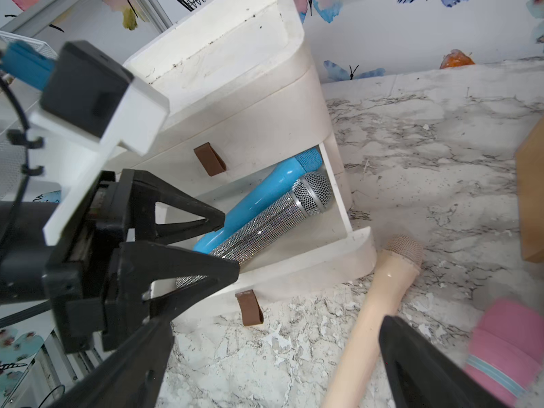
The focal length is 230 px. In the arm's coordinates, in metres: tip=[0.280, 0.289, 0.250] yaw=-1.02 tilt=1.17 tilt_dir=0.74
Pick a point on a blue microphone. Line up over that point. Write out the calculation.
Blue microphone: at (306, 162)
Going straight down, the gripper lands at: (351, 371)
Error right in the picture ≈ 0.007 m (measured in the arm's xy plane; from this camera angle, the point appears left of the landing spot)
Error up in the picture ≈ 0.183 m
Picture right, in the arm's axes = (cos(yaw), sin(yaw)) = (cos(-1.02), sin(-1.02)) = (0.523, -0.852)
Picture up, in the arm's axes = (-sin(yaw), cos(yaw)) = (0.852, 0.523)
Move = error right * picture right + error up * picture up = 0.007 * (0.523, -0.852) + 0.183 * (0.852, 0.523) = (0.160, 0.090) m
Goal = tip + move = (0.280, 0.289) + (0.160, 0.090) = (0.440, 0.379) m
Length of the move = sqrt(0.160^2 + 0.090^2) = 0.184 m
Lined up to begin with (within 0.02 m)? 0.184 >= 0.02, so no
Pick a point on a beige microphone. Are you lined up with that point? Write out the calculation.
Beige microphone: at (400, 259)
Going straight down, the gripper lands at: (351, 371)
Error right in the picture ≈ 0.078 m
Error up in the picture ≈ 0.096 m
Picture right, in the arm's axes = (cos(yaw), sin(yaw)) = (cos(-1.02), sin(-1.02)) = (0.523, -0.852)
Picture up, in the arm's axes = (-sin(yaw), cos(yaw)) = (0.852, 0.523)
Move = error right * picture right + error up * picture up = 0.078 * (0.523, -0.852) + 0.096 * (0.852, 0.523) = (0.123, -0.016) m
Goal = tip + move = (0.280, 0.289) + (0.123, -0.016) = (0.403, 0.273) m
Length of the move = sqrt(0.123^2 + (-0.016)^2) = 0.124 m
Lined up (within 0.02 m)? 0.124 >= 0.02, so no
